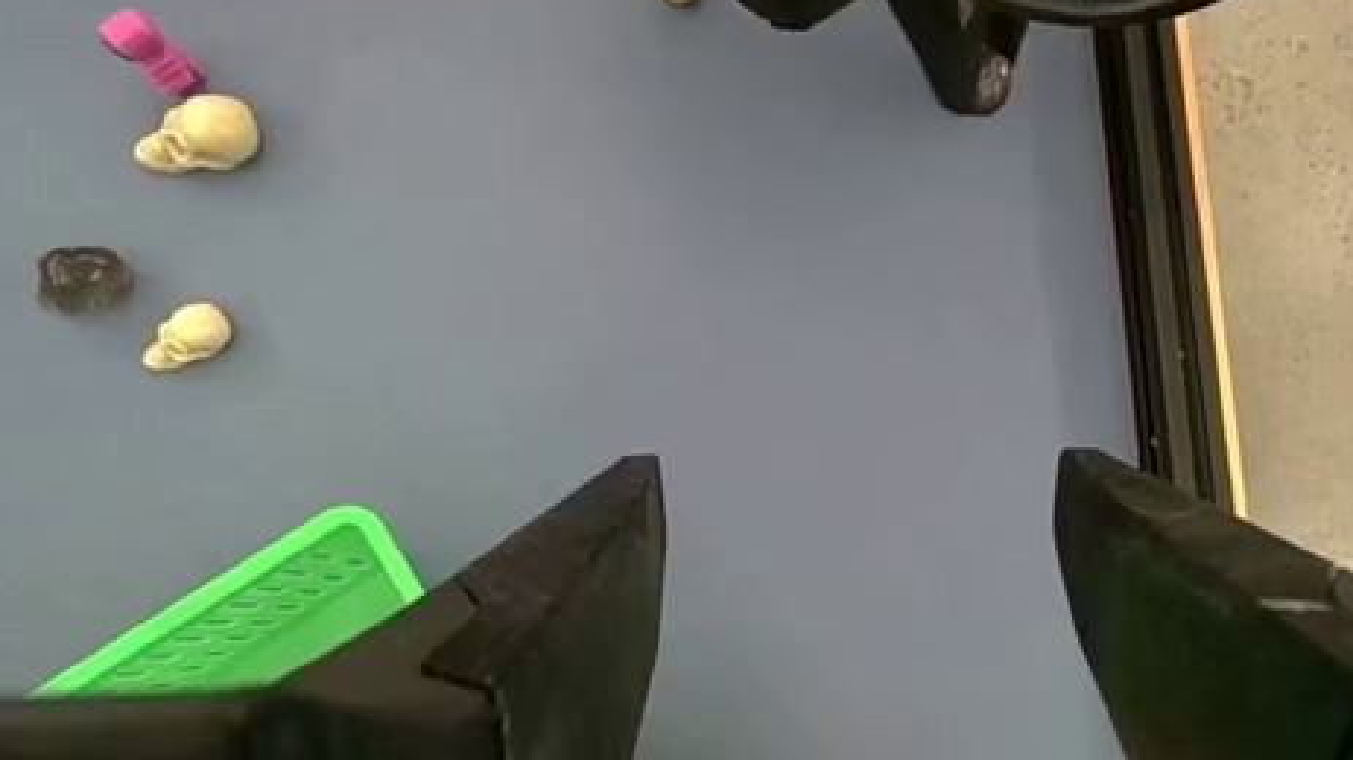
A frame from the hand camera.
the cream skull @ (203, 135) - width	20 millimetres.
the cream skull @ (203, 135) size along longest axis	31 millimetres.
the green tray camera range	247 millimetres.
